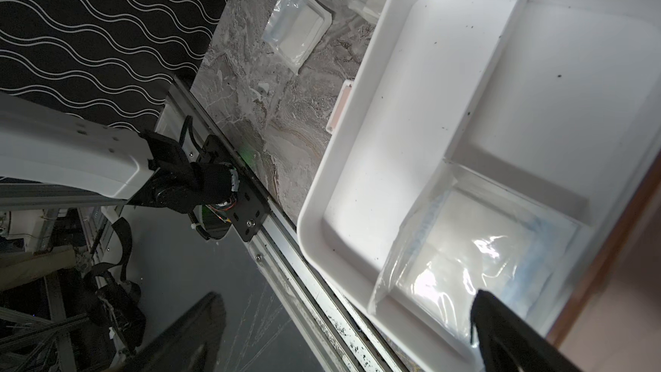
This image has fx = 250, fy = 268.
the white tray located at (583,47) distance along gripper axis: 4 inches
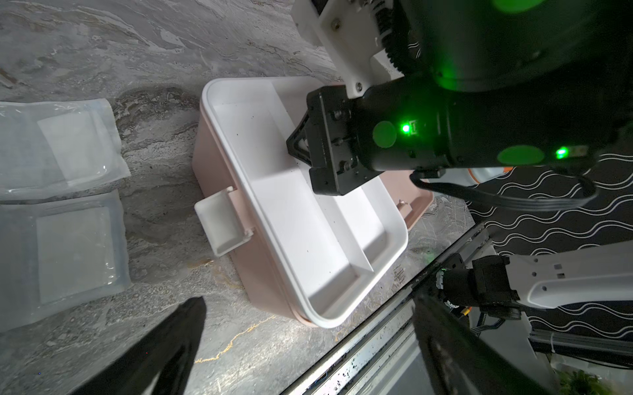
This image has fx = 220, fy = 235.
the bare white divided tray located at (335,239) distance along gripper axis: 5 inches
